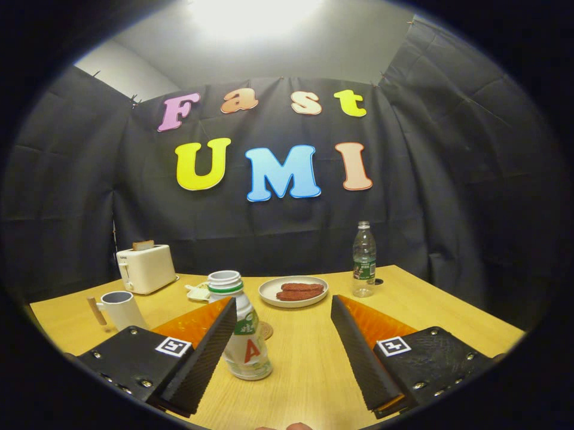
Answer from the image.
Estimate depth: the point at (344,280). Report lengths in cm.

~58.6 cm

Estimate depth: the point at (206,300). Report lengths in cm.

~45.3 cm

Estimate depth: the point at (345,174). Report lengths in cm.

~91.3 cm

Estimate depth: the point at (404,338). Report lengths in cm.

~6.2 cm

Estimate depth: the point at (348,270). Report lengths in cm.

~85.3 cm

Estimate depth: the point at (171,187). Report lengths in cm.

~92.6 cm

